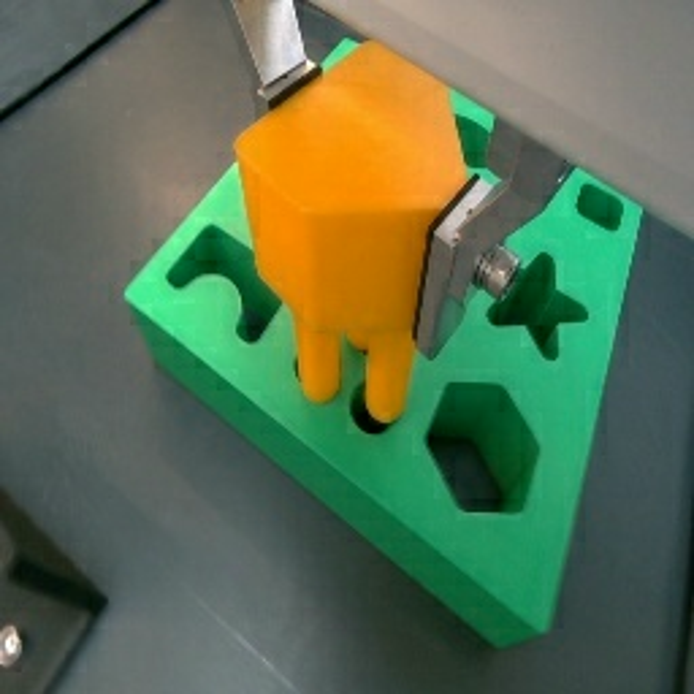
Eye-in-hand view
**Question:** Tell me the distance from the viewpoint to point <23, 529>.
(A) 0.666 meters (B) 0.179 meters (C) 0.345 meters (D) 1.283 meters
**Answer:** (B) 0.179 meters

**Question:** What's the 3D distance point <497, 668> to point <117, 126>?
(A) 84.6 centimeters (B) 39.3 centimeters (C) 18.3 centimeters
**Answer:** (B) 39.3 centimeters

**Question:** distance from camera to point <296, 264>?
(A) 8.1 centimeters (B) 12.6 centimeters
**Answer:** (B) 12.6 centimeters

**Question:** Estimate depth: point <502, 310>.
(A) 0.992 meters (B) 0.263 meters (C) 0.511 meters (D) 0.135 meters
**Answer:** (B) 0.263 meters

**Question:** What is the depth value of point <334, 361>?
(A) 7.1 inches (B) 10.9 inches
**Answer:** (A) 7.1 inches

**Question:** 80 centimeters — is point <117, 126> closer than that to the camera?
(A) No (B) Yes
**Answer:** (B) Yes

